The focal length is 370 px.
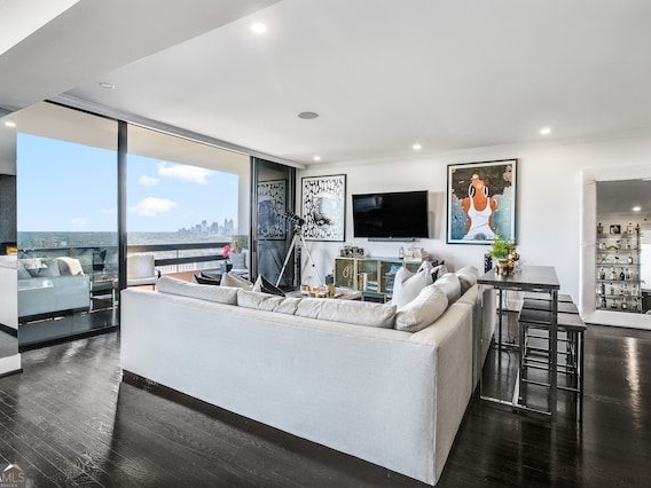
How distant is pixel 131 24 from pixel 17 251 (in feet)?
8.66

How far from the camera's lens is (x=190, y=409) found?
2366 mm

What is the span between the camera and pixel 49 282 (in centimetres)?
374

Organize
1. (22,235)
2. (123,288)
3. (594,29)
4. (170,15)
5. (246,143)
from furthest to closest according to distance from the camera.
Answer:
1. (246,143)
2. (123,288)
3. (22,235)
4. (594,29)
5. (170,15)

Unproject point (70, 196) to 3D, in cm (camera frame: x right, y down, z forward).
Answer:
(-266, -50, 383)

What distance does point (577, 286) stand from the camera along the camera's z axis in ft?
16.4

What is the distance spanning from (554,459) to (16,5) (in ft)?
12.2

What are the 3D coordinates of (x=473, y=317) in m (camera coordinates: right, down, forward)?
(1.01, 0.51, 2.56)

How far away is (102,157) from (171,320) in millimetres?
2562

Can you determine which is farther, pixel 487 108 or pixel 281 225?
pixel 281 225

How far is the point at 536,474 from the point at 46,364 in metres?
3.67

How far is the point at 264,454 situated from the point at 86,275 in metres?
3.19

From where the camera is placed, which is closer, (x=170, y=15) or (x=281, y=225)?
(x=170, y=15)

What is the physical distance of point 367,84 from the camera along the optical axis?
10.6 ft

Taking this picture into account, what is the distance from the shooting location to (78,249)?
390 cm

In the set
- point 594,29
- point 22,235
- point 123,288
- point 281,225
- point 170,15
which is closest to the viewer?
point 170,15

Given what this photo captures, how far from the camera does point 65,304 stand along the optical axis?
153 inches

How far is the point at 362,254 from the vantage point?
6.44 metres

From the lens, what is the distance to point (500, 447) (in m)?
2.04

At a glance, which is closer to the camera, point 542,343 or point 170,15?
point 170,15

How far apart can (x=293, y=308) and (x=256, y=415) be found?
652mm

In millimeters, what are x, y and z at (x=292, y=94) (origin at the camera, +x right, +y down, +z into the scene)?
(-307, -1399, 3476)

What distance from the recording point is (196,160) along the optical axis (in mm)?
5898
